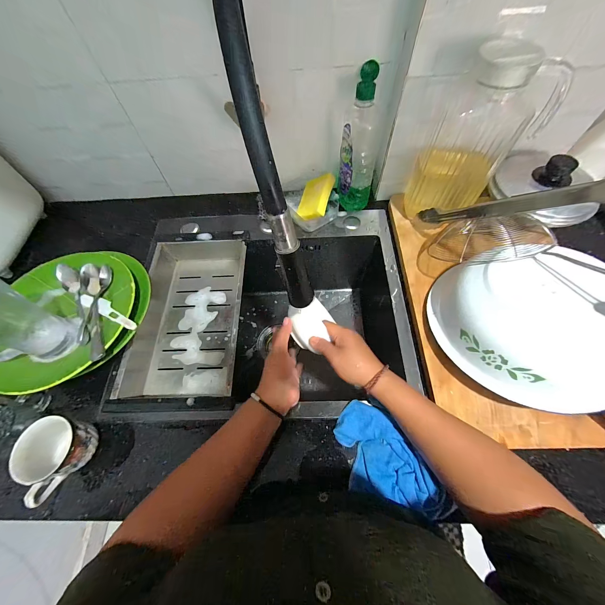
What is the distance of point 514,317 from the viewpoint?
1.082 feet

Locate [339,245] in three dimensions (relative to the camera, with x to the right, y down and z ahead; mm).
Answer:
(84, -129, 583)

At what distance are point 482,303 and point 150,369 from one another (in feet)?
1.85

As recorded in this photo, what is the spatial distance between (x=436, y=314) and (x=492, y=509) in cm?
25.2

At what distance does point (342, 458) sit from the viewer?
0.37 m

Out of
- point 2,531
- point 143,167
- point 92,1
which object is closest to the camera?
point 92,1

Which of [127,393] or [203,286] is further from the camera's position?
[203,286]

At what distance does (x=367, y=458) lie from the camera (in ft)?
1.20

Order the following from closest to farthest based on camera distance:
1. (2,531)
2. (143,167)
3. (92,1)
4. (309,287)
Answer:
(309,287) → (92,1) → (143,167) → (2,531)

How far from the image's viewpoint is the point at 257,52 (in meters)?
0.40

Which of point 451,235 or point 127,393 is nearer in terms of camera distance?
point 127,393

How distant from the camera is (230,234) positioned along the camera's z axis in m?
0.56

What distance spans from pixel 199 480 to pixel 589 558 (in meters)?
0.36

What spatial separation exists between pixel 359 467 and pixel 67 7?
2.496 ft

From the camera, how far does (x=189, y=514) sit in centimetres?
28.2

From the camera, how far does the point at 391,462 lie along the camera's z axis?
1.162 ft

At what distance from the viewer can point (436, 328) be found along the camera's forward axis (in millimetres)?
414

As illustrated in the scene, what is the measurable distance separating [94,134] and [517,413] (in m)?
0.87

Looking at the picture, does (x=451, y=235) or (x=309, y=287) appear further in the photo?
(x=451, y=235)

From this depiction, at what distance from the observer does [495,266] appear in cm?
36.5

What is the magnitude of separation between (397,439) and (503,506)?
0.12 m

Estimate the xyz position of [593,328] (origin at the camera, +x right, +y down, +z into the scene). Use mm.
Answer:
(343, 30, 305)

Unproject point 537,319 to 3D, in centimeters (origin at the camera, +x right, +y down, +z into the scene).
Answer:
(29.4, 2.2, 32.4)
